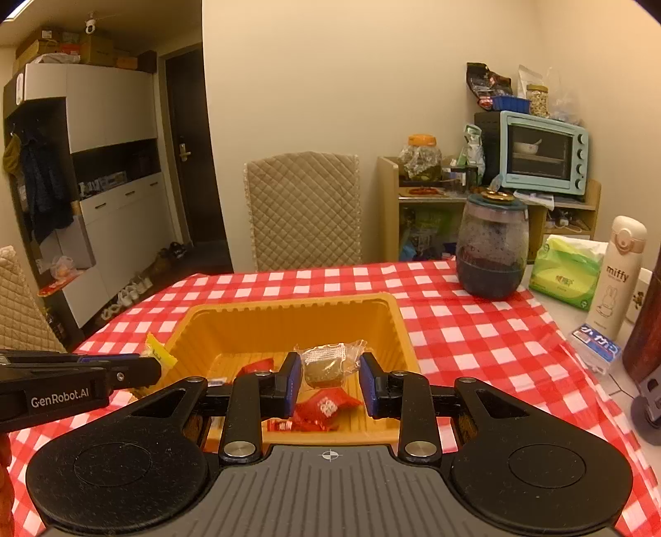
Ranking the point at [593, 243] and the point at [417, 487] by depth, the farther comes out as the point at [593, 243].
The camera sees the point at [326, 299] at a depth of 393 millimeters.
Straight-line distance, the point at [138, 128] to the point at [104, 322]: 1782 millimeters.
The camera is separated from the point at [410, 383] by 90 millimeters.
The distance from the point at [326, 299] to the point at [191, 266] is 2676 millimeters.
The distance between the lens and the point at [138, 128] is 2198 millimeters.
The distance from the camera to the point at [104, 322] is 1833 millimeters.
